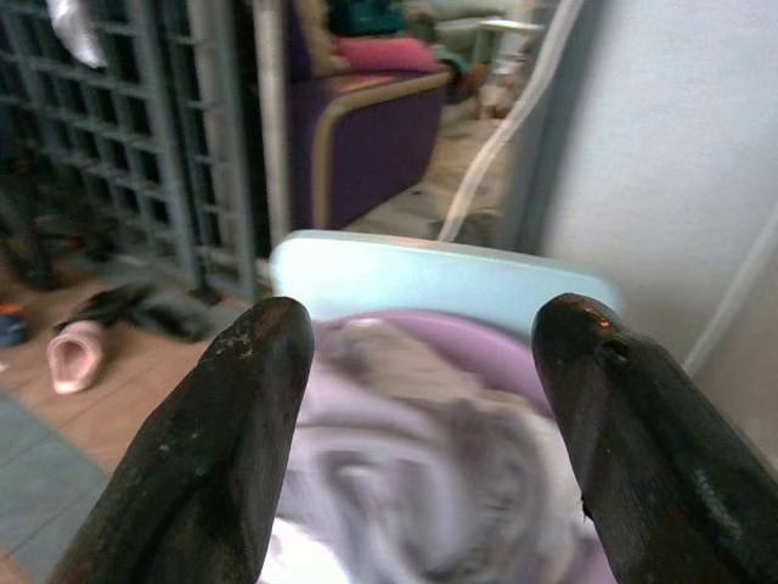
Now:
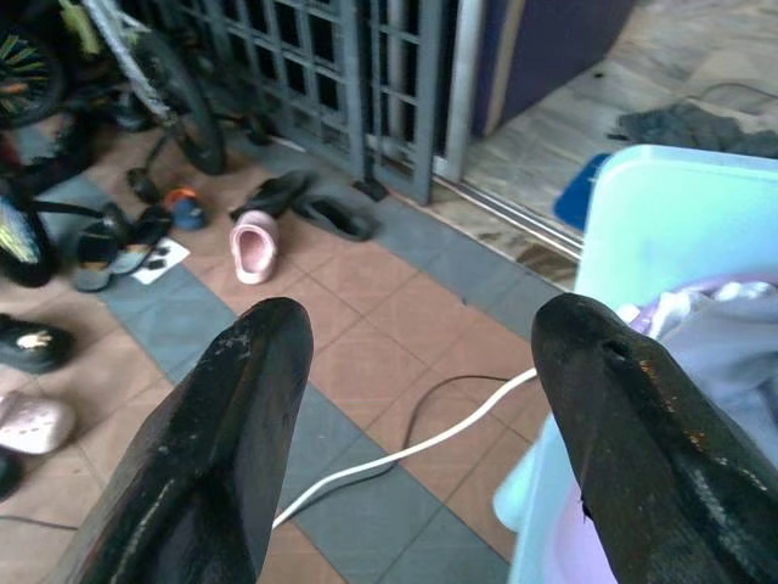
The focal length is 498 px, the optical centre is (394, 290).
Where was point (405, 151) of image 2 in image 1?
[234, 259]
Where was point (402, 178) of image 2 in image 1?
[234, 283]
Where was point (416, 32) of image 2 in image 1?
[226, 160]
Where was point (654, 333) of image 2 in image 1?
hidden
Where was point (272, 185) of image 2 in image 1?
[106, 298]
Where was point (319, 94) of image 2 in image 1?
[151, 213]
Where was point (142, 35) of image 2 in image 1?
out of view
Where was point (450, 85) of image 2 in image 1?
[267, 203]
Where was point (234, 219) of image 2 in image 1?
[57, 332]
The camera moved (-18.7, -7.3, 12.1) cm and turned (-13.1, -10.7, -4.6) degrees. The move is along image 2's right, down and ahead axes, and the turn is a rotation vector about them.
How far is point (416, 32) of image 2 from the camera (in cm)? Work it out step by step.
Match in image 1: (226, 160)
Lens distortion: small
Corrected for the turn = (226, 160) rotated by (13.1, 10.7, 4.6) degrees = (330, 27)
Shift in x = 330 - 416 = -86 px
Pixels from centre = 330 - 394 = -64 px
Depth = (focal length × move right - pixels from centre × move ahead) / shift = (498 × (-18.7) - (-64) × 12.1) / (-86) = (-9312.6 - (-774.4)) / (-86) = -8538.2 / (-86) = 99.3 cm
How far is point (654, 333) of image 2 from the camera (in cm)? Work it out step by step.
Match in image 1: hidden, so can't triangulate
Depth by eye ≈ 30.6 cm
